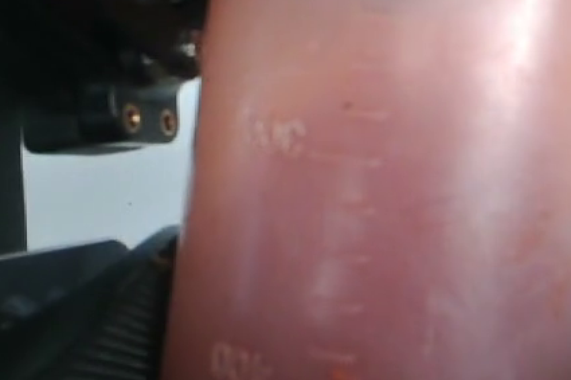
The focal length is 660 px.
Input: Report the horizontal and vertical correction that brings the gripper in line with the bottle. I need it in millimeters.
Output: right by 1, up by 32
